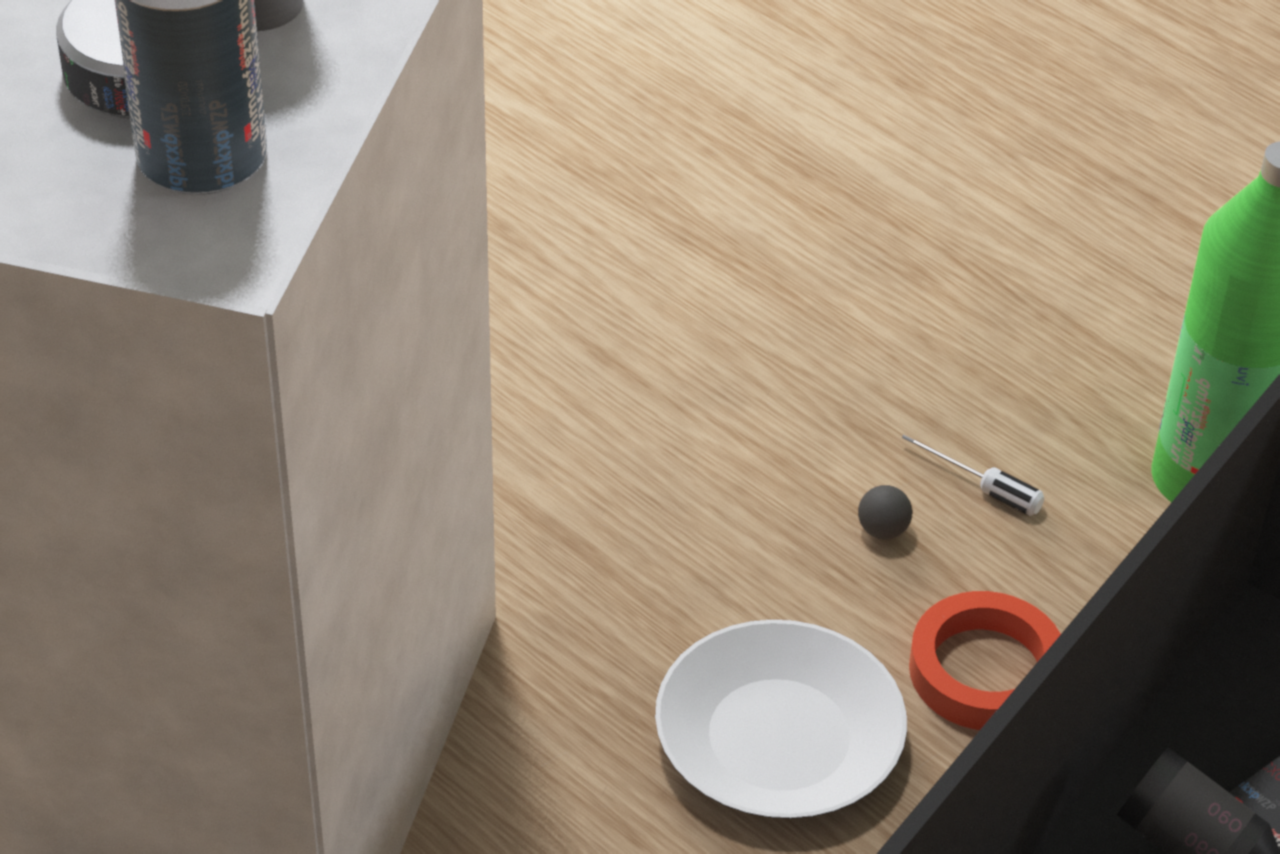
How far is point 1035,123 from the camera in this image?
240.5cm

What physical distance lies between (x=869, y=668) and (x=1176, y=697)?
0.21 m

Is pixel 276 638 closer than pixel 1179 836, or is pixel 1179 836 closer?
pixel 276 638

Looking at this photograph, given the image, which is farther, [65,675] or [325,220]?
[65,675]

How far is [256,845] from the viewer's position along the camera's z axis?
1673 mm

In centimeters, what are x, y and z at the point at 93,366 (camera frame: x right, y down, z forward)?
(-27.2, -3.0, 141.2)

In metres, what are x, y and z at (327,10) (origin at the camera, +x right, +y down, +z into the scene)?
(-0.168, -0.224, 1.522)

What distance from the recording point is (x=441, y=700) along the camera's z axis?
6.201 feet

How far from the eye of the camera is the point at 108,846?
171.7cm

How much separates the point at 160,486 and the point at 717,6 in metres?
1.16

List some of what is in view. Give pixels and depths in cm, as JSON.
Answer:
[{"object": "ball", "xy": [885, 512], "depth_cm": 203.9}, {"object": "screwdriver", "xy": [999, 485], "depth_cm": 208.2}]

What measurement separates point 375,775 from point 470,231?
1.120ft

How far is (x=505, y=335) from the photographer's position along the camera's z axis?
2208mm

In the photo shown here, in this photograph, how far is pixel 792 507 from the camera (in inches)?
82.17

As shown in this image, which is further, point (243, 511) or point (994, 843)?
point (994, 843)

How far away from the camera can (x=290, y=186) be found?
1421 millimetres

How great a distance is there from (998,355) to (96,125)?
94.3 cm

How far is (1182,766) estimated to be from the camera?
1.79m
